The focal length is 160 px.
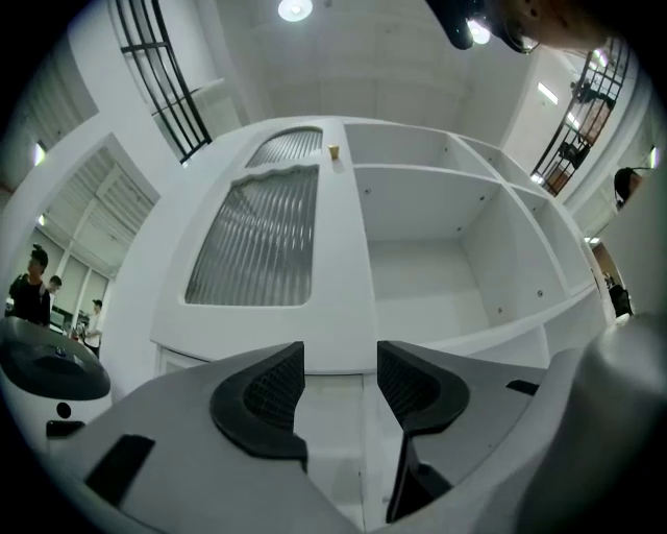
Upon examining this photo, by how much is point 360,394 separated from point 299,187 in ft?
0.93

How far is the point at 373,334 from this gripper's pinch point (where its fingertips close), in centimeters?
3.1

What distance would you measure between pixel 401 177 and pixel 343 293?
0.28 metres

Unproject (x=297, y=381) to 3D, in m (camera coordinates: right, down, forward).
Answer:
(-0.026, 0.075, 0.088)

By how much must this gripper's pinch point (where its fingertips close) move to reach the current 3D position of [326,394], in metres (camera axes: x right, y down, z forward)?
(-0.017, 0.064, 0.010)

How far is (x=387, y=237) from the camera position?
0.46m

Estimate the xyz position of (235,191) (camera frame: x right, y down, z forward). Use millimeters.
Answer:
(-190, -140, 249)

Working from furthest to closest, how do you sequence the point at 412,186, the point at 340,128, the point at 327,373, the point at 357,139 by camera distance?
the point at 357,139 → the point at 340,128 → the point at 412,186 → the point at 327,373

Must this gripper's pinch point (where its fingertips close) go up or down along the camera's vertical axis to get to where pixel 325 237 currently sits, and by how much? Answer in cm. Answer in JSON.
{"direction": "up", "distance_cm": 8.6}

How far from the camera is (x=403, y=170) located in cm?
27.1

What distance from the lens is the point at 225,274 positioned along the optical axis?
171mm

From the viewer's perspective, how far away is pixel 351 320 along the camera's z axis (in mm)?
135

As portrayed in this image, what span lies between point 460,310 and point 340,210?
0.42 m

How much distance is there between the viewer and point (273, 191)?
0.783ft

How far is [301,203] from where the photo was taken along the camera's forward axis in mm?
216

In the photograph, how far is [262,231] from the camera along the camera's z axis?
20.0 cm

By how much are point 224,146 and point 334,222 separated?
1.90 m

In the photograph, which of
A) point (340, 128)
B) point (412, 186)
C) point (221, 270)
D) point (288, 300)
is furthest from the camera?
point (340, 128)

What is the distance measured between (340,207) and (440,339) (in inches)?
15.43

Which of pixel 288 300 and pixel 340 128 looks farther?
pixel 340 128

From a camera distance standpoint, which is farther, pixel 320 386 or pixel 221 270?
pixel 221 270

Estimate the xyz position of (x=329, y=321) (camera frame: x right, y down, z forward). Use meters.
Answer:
(-0.006, 0.050, 0.135)

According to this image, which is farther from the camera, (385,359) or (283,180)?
(283,180)

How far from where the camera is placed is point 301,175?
251mm

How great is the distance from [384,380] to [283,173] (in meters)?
0.32

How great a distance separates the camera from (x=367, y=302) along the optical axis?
0.14 m

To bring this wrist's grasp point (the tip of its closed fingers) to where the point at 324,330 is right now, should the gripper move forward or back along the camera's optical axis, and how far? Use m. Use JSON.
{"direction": "forward", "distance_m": 0.022}
